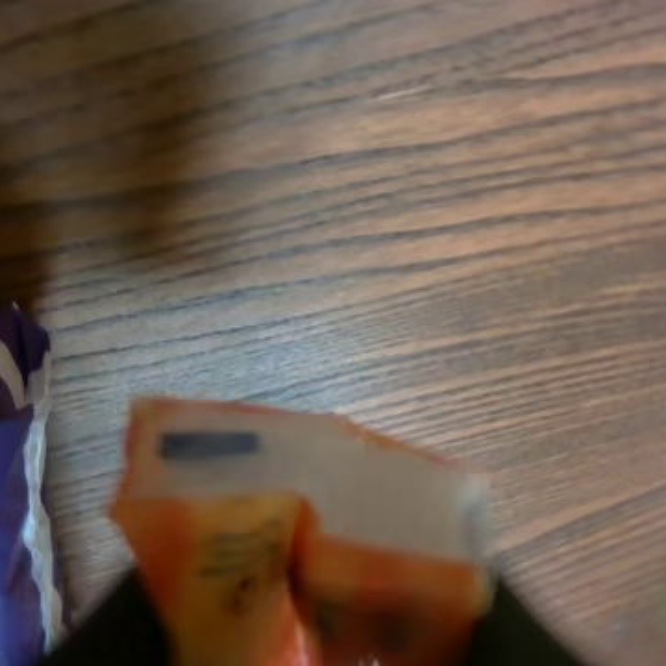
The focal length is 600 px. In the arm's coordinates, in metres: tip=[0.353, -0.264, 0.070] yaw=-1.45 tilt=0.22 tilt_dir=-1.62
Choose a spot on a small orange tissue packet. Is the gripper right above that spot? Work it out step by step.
Small orange tissue packet: pixel (304, 528)
Going straight down, the gripper lands at: (232, 323)
Offset right in the picture ≈ -0.001 m
Offset up in the picture ≈ 0.018 m, after correcting for the viewing angle (in raw pixels, the point is below the landing spot)
Picture right, in the arm's axes = (cos(yaw), sin(yaw)) = (cos(-1.45), sin(-1.45)) = (0.121, -0.993)
Picture up, in the arm's axes = (-sin(yaw), cos(yaw)) = (0.993, 0.121)
Move = offset right * picture right + offset up * picture up = -0.001 * (0.121, -0.993) + 0.018 * (0.993, 0.121) = (0.018, 0.003) m
New position = tip + move = (0.353, -0.264) + (0.018, 0.003) = (0.371, -0.261) m
Length of the move = sqrt(0.018^2 + 0.003^2) = 0.018 m
Lined up (within 0.02 m)? 0.018 < 0.02, so yes
